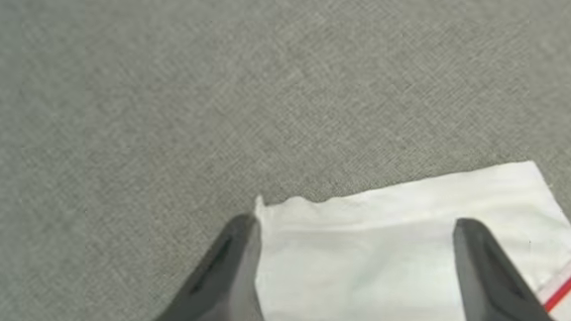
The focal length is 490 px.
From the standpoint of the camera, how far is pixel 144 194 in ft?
0.684

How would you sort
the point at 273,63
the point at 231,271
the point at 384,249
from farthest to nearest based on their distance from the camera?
the point at 273,63
the point at 384,249
the point at 231,271

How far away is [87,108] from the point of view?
218mm

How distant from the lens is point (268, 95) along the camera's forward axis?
22.0 centimetres

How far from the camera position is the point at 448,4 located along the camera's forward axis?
0.238 metres

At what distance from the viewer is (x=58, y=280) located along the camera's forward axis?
202 millimetres

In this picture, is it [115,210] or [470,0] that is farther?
[470,0]

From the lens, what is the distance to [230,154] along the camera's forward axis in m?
0.213

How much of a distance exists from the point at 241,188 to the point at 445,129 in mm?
96

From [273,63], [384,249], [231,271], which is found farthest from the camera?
[273,63]

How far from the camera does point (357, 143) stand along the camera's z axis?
0.215 meters

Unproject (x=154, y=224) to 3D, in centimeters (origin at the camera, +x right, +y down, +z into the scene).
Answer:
(-5.3, 2.7, 20.6)

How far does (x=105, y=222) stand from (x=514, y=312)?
0.562 ft

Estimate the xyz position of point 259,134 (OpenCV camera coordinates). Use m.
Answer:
(-0.011, -0.011, 0.215)

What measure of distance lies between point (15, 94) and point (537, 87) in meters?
0.237

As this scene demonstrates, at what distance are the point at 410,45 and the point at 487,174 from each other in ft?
0.233

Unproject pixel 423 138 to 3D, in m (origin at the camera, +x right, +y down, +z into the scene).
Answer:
(0.063, -0.010, 0.216)

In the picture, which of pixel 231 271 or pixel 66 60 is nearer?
pixel 231 271

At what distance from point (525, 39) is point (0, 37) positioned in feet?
0.802

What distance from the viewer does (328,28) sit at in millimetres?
230

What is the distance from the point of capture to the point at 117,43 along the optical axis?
0.741ft

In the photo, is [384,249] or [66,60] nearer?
[384,249]

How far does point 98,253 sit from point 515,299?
17.0 centimetres
